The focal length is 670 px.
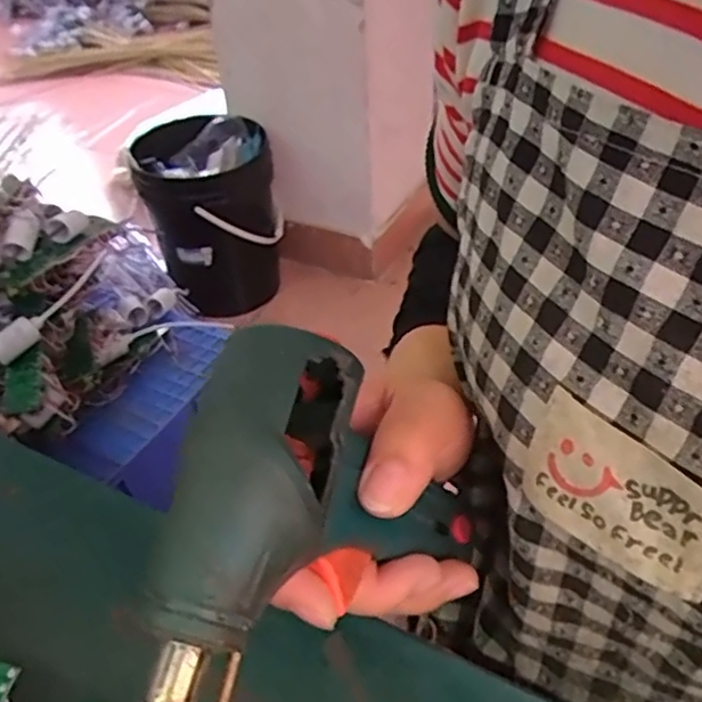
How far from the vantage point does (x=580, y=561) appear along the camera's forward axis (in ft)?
0.718

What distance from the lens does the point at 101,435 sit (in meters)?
0.740

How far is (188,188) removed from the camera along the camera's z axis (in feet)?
4.652

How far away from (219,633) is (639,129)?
6.64 inches

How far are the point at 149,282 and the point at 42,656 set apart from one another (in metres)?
1.562

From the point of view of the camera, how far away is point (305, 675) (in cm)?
23.9

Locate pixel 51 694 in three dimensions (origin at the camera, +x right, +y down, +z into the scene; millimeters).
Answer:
(-106, 121, 238)

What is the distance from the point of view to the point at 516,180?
0.221m

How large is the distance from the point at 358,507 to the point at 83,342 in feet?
2.141

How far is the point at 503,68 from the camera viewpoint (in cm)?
23.5

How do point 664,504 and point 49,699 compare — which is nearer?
point 664,504

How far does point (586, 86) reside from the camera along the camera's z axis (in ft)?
0.637

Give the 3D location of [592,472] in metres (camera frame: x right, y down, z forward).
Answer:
(0.068, 0.034, 0.190)

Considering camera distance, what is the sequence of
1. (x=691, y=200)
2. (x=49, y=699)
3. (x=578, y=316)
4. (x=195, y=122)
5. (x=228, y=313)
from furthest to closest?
(x=228, y=313) > (x=195, y=122) > (x=49, y=699) > (x=578, y=316) > (x=691, y=200)

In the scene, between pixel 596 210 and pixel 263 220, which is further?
pixel 263 220

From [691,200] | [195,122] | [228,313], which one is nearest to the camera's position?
[691,200]

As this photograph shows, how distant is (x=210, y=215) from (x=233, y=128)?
10.49 inches

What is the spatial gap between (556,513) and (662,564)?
32 mm

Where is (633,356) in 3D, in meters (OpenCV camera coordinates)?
(0.077, 0.001, 0.185)

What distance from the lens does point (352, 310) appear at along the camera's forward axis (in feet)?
6.017

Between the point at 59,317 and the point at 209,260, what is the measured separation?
89.7cm

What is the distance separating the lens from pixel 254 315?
1781 mm

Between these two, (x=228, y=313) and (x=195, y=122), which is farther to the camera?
(x=228, y=313)
